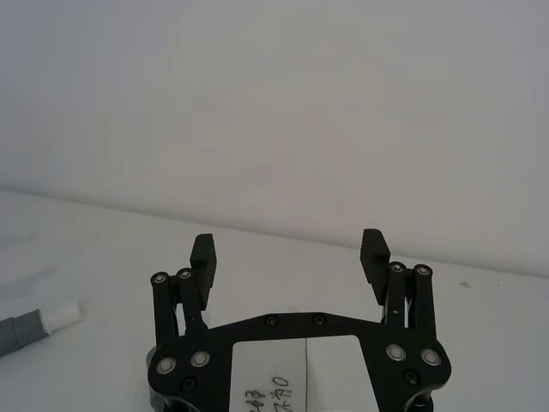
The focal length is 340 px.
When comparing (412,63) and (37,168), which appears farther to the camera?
(37,168)

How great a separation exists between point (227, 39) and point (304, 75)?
8.8 cm

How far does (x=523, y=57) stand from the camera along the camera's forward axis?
0.316m

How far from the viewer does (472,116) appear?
0.345 metres

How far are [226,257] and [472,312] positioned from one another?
0.252 m

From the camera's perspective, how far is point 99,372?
0.831 ft

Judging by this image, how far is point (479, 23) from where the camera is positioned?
30.9 centimetres

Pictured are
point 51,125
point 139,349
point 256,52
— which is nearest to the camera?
point 139,349

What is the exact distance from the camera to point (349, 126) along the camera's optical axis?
0.363 metres

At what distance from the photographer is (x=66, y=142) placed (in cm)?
44.5

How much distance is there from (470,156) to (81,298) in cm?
41.9

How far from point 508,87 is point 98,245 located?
1.497 ft

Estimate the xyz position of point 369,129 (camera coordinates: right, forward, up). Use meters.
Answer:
(0.100, 0.361, 0.082)

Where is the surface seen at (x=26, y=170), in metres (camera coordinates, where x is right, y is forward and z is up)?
(-0.353, 0.471, 0.050)

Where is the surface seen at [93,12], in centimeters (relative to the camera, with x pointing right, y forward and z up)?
(-20.0, 36.5, 21.2)

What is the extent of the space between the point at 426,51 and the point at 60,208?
45.9 cm

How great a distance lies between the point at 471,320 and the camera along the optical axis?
0.317 metres

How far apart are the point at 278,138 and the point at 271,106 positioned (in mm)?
36

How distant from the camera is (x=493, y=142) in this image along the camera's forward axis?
35.3cm

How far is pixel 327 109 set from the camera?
14.13 inches

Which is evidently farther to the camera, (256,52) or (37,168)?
(37,168)

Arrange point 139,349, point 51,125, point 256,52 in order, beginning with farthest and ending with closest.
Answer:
point 51,125, point 256,52, point 139,349
